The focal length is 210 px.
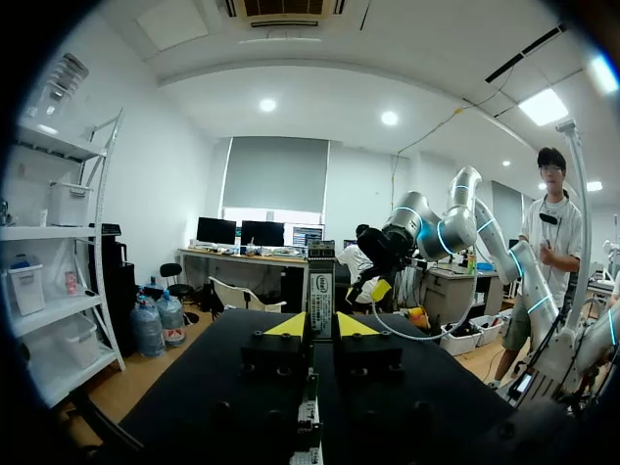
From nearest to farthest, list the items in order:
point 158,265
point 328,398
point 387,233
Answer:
point 328,398 → point 387,233 → point 158,265

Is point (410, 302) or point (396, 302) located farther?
point (396, 302)

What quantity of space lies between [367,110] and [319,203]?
1539 mm

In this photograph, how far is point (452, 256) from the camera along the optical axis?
8.476ft

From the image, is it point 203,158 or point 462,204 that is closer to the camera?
point 462,204

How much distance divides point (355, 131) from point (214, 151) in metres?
2.353

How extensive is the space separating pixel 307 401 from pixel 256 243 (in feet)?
8.887

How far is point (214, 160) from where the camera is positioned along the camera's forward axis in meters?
3.132

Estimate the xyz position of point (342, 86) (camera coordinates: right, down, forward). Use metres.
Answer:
(0.298, -1.451, 1.655)

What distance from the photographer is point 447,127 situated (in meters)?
1.923

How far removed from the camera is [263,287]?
303.6 cm

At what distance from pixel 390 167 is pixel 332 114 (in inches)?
54.65

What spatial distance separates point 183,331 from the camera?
1440 millimetres

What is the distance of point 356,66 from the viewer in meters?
1.380

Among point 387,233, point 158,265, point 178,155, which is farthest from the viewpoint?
point 178,155

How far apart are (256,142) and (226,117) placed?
31.38 inches

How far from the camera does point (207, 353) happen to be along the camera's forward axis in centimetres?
39.2

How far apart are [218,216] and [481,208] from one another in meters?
3.342

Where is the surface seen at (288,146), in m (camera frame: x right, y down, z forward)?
(-0.355, -1.375, 3.084)

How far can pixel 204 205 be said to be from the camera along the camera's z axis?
3032mm

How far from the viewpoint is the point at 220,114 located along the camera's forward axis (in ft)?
7.370

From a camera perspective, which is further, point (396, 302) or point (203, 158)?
point (203, 158)

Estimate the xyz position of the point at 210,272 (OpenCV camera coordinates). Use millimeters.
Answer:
(-1640, 645, 3051)
